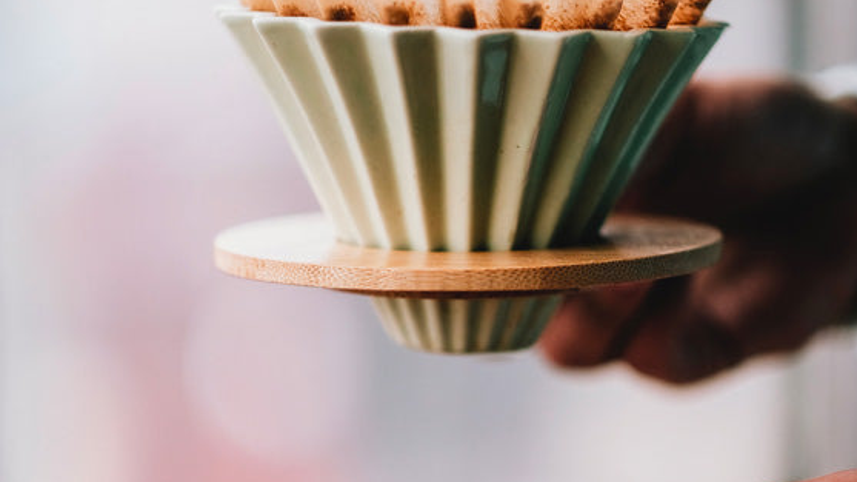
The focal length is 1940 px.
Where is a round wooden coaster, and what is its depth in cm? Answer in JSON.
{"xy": [460, 268], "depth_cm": 40.7}
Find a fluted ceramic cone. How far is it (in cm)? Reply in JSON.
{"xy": [465, 140], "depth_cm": 41.4}
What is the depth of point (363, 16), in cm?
40.8
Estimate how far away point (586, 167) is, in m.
0.428
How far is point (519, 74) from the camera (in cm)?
40.5
